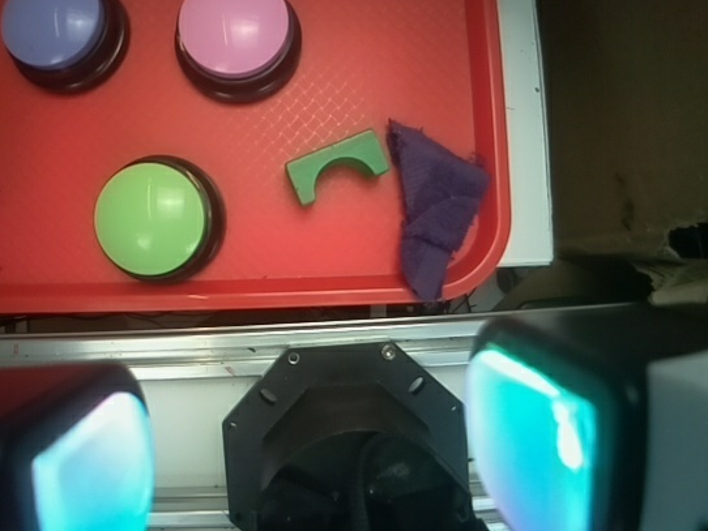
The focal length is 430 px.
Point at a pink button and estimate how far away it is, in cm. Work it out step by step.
Location: (233, 15)
Edges: (178, 24), (288, 24)
Apparent span = 288 - 178 = 110 px
True span ~ 7.0 cm
Depth = focal length * true span / apparent span = 430 * 7.0 / 110 = 27.4 cm
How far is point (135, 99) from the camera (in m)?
0.298
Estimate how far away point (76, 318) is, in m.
0.294
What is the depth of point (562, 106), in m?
0.315
